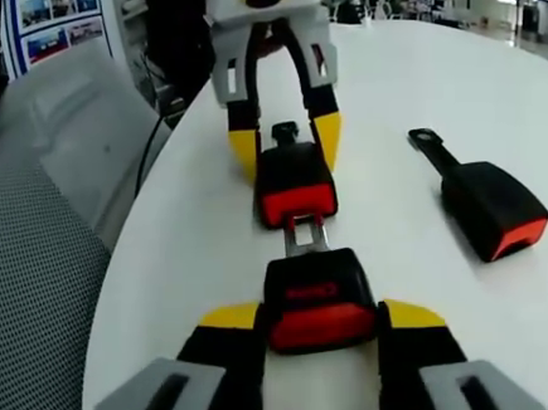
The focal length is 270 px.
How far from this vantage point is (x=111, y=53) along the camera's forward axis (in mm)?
1599

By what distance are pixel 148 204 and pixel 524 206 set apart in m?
0.29

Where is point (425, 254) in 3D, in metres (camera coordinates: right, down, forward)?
(0.086, 0.031, 0.135)

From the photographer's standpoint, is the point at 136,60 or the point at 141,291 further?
the point at 136,60

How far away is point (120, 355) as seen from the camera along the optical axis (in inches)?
4.88

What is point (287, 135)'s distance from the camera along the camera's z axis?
262mm

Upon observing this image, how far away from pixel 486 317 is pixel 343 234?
3.97 inches

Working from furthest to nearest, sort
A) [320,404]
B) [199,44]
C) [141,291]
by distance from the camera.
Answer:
[199,44]
[141,291]
[320,404]

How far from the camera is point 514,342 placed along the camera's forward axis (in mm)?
78

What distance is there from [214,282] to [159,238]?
6.9 centimetres

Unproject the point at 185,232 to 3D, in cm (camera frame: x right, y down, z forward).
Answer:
(-6.7, 2.1, 19.2)

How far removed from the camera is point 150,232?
20.1 cm

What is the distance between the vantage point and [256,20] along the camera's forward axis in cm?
16.1

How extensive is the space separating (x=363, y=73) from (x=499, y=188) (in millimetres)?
353

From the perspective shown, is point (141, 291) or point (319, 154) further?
point (319, 154)

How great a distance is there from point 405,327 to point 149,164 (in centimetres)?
31.3

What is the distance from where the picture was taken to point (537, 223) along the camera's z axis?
9.3 cm

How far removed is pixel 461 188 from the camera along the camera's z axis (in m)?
0.13

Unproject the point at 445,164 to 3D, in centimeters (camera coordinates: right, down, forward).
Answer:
(13.5, -3.1, 17.8)

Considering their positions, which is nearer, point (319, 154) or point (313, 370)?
point (313, 370)

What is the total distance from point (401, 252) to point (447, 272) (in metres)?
0.03

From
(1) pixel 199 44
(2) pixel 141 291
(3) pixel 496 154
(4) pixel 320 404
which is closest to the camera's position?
(4) pixel 320 404

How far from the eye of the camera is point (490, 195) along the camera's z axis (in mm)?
116
